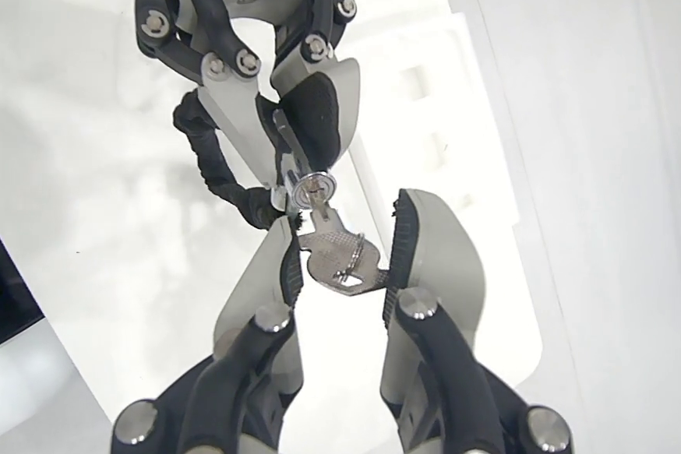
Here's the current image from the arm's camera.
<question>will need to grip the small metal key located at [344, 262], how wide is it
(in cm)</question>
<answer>Close to 2.7cm.</answer>
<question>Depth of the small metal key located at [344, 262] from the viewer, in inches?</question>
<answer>Close to 4.7in.</answer>
